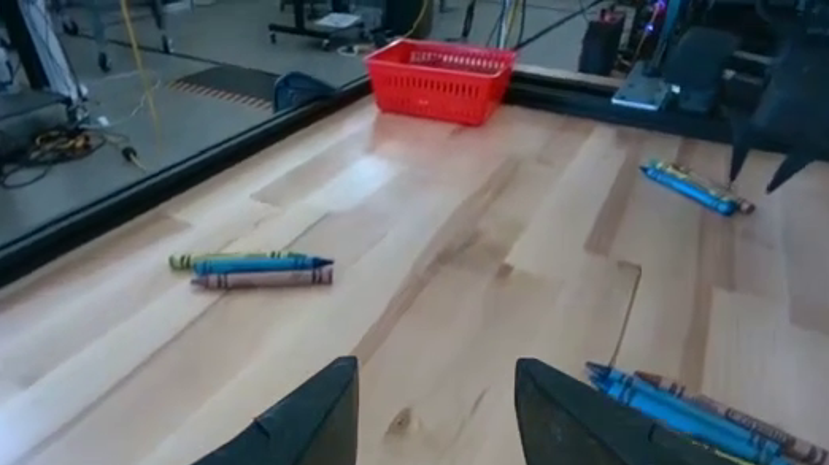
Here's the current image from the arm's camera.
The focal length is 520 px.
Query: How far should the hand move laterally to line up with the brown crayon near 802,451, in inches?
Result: Right 6.9 in.
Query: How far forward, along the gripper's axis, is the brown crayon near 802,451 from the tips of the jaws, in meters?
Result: ~0.097 m.
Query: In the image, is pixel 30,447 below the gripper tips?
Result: Yes.
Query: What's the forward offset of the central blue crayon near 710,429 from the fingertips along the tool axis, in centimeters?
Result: ~10.9 cm.
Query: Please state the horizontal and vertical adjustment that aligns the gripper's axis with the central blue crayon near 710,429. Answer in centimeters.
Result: Right 14.0 cm / down 8.9 cm.
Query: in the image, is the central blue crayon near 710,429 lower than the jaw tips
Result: Yes.
